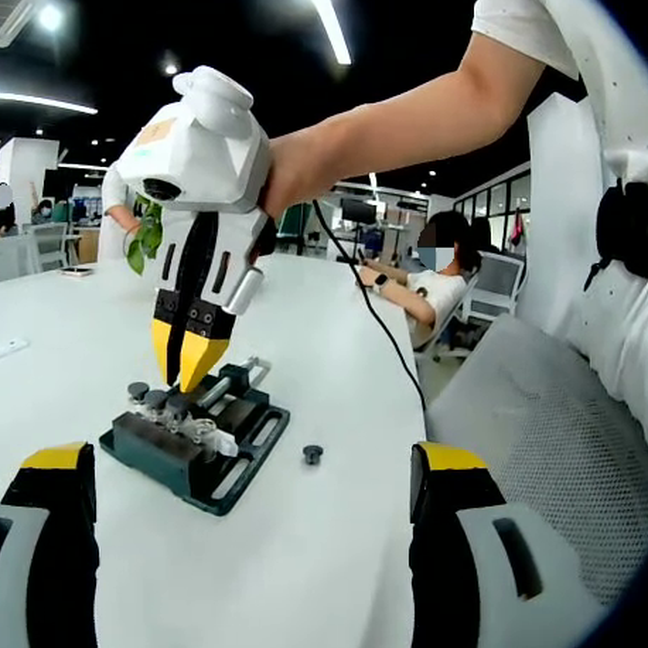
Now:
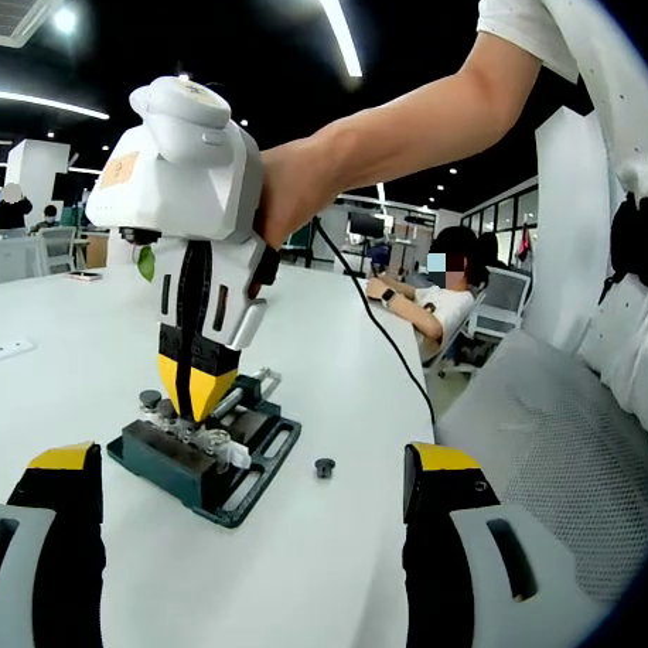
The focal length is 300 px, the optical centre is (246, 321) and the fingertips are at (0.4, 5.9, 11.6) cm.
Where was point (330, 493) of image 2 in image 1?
[319, 480]
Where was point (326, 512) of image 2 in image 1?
[316, 500]
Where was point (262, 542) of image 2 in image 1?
[252, 530]
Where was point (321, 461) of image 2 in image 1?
[309, 448]
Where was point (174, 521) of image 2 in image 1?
[164, 510]
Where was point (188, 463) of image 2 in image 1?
[176, 452]
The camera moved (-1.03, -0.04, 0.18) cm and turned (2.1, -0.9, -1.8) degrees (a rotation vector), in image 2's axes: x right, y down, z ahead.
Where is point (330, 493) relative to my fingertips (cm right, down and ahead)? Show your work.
In image 1: (319, 480)
Lens distortion: too large to triangulate
Depth by eye ≈ 22.7 cm
Right of the camera ≈ 7.4 cm
Down from the camera ≈ 15.3 cm
Offset = (right, down, depth) - fingertips = (7.4, 15.3, 22.7) - (0.4, 5.9, 11.6) = (7.0, 9.4, 11.1) cm
Between the fingers? no
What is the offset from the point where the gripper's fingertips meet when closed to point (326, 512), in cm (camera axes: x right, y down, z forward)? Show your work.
In image 1: (316, 500)
Lens distortion: too large to triangulate
Depth by eye ≈ 20.5 cm
Right of the camera ≈ 6.6 cm
Down from the camera ≈ 15.9 cm
Offset = (right, down, depth) - fingertips = (6.6, 15.9, 20.5) - (0.4, 5.9, 11.6) = (6.2, 10.0, 8.9) cm
Between the fingers? no
